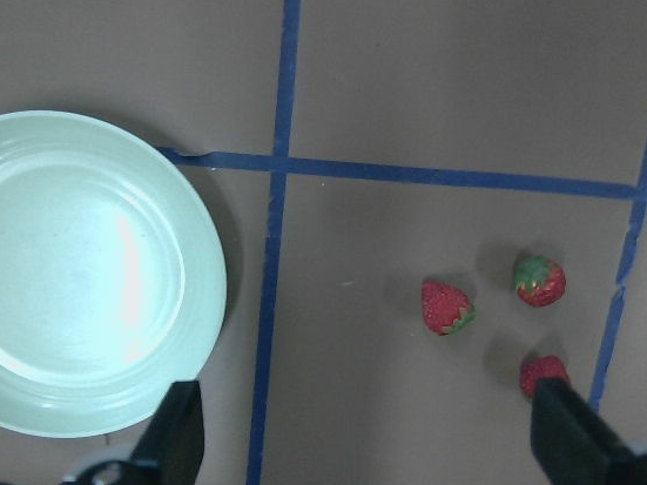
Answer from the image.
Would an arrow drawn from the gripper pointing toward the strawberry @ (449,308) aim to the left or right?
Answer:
Right
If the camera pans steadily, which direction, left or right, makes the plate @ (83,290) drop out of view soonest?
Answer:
Right
